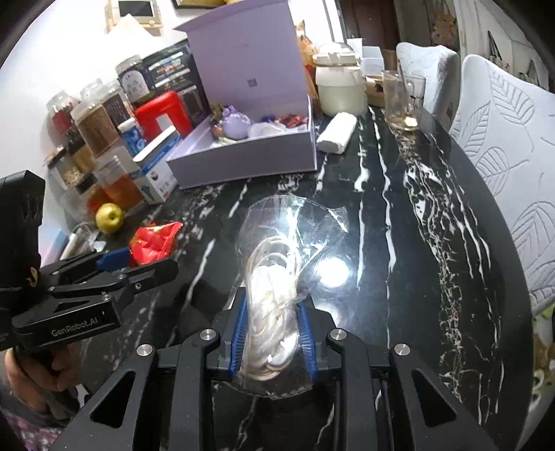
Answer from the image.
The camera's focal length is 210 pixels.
distance from camera to the point at [296, 330]? (in cm) Answer in JSON.
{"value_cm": 10.4}
dist the point at [96, 287] to the point at [361, 357]? (in cm) Answer in JSON.
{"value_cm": 14.3}
How far off is the point at [378, 120] from the point at [296, 330]? (in cm) Answer in JSON.
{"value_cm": 43.1}
Distance of the point at [187, 200] from the lens? (in cm) Answer in JSON.
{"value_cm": 30.1}
What's farther from the viewpoint: the point at [231, 416] or the point at [378, 120]? Answer in JSON.
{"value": "point at [378, 120]"}
The point at [96, 287] further away than the point at [361, 357]? Answer in JSON.
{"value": true}
Determine the distance from the point at [187, 200] to the point at [231, 416]. (in cm) Answer in JSON.
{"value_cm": 28.2}
